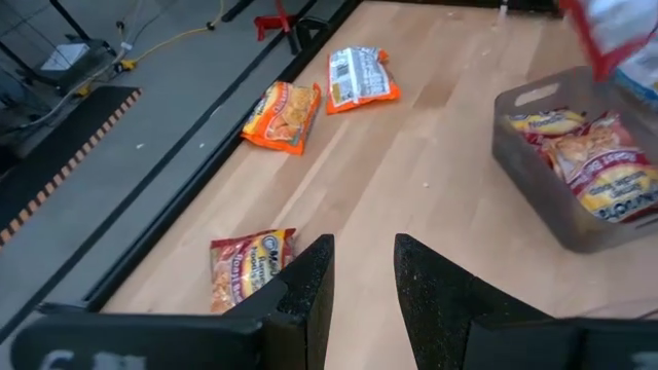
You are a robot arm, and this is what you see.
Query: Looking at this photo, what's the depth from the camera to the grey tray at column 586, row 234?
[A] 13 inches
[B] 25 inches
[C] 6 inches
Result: [A] 13 inches
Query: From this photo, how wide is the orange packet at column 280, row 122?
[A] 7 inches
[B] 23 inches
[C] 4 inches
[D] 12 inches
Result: [C] 4 inches
